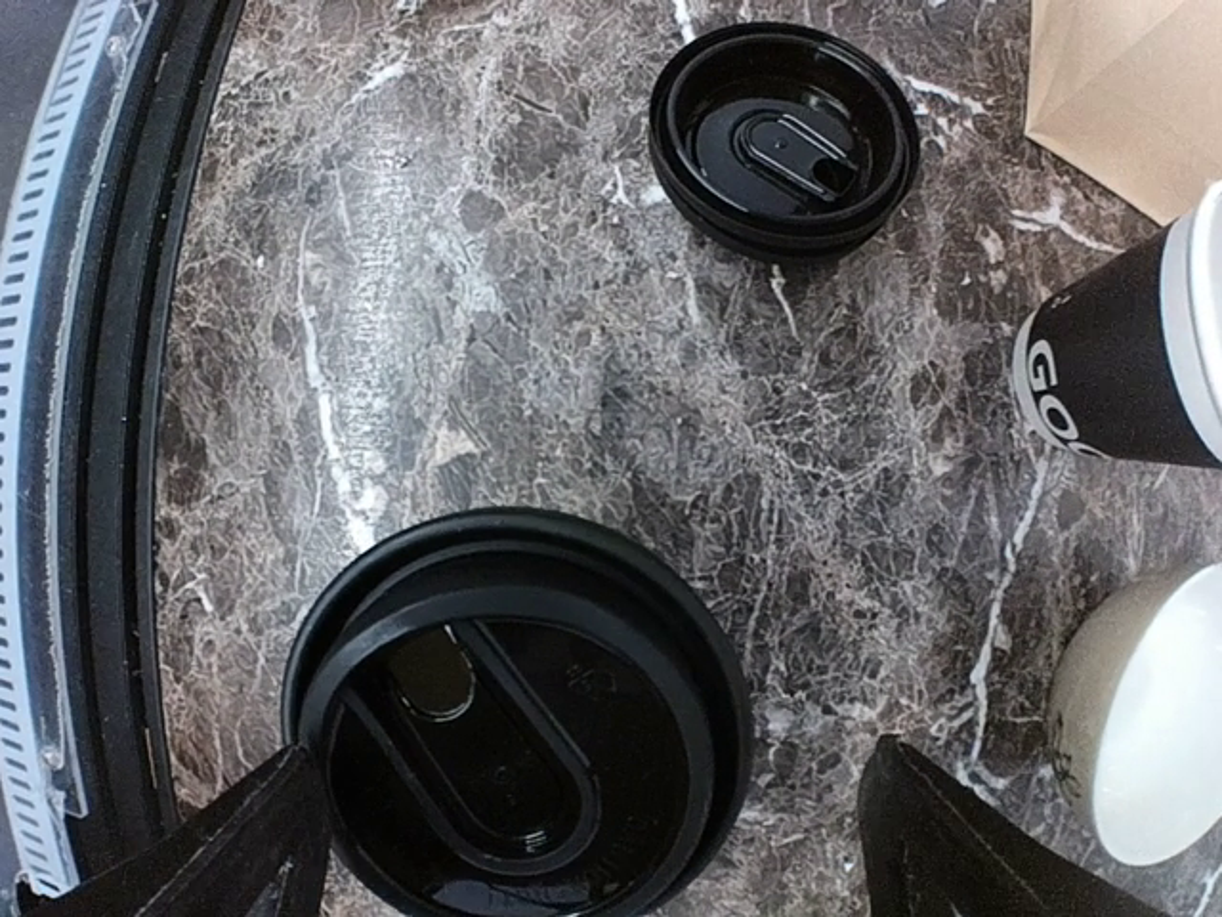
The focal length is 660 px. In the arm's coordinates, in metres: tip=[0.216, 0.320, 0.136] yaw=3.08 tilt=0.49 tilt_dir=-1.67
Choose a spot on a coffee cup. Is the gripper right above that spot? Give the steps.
Coffee cup: pixel (1117, 358)
Going straight down, the gripper lands at: (595, 788)
Gap right in the picture ≈ 0.158 m
Gap up in the picture ≈ 0.084 m
Picture right, in the arm's axes = (cos(yaw), sin(yaw)) = (cos(3.08), sin(3.08)) = (-0.998, 0.062)
Picture up, in the arm's axes = (-sin(yaw), cos(yaw)) = (-0.062, -0.998)
Move = gap right × picture right + gap up × picture up = 0.158 × (-0.998, 0.062) + 0.084 × (-0.062, -0.998) = (-0.163, -0.074) m
New position = tip + move = (0.216, 0.320) + (-0.163, -0.074) = (0.053, 0.246) m
Length of the move = √((-0.163)² + (-0.074)²) = 0.179 m
Lined up (within 0.02 m)? 0.179 ≥ 0.02, so no
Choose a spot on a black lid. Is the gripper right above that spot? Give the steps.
Black lid: pixel (783, 134)
Going straight down, the gripper lands at: (595, 788)
Gap right in the picture ≈ 0.067 m
Gap up in the picture ≈ 0.167 m
Picture right, in the arm's axes = (cos(yaw), sin(yaw)) = (cos(3.08), sin(3.08)) = (-0.998, 0.062)
Picture up, in the arm's axes = (-sin(yaw), cos(yaw)) = (-0.062, -0.998)
Move = gap right × picture right + gap up × picture up = 0.067 × (-0.998, 0.062) + 0.167 × (-0.062, -0.998) = (-0.077, -0.163) m
New position = tip + move = (0.216, 0.320) + (-0.077, -0.163) = (0.139, 0.157) m
Length of the move = √((-0.077)² + (-0.163)²) = 0.180 m
Lined up (within 0.02 m)? 0.180 ≥ 0.02, so no
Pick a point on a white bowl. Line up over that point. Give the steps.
White bowl: pixel (1135, 705)
Going straight down, the gripper lands at: (595, 788)
Gap right in the picture ≈ 0.175 m
Gap up in the picture ≈ -0.026 m, after correcting for the viewing angle (in raw pixels, the point is above the landing spot)
Picture right, in the arm's axes = (cos(yaw), sin(yaw)) = (cos(3.08), sin(3.08)) = (-0.998, 0.062)
Picture up, in the arm's axes = (-sin(yaw), cos(yaw)) = (-0.062, -0.998)
Move = gap right × picture right + gap up × picture up = 0.175 × (-0.998, 0.062) + (-0.026) × (-0.062, -0.998) = (-0.173, 0.037) m
New position = tip + move = (0.216, 0.320) + (-0.173, 0.037) = (0.043, 0.357) m
Length of the move = √((-0.173)² + 0.037²) = 0.177 m
Lined up to begin with (within 0.02 m)? 0.177 ≥ 0.02, so no
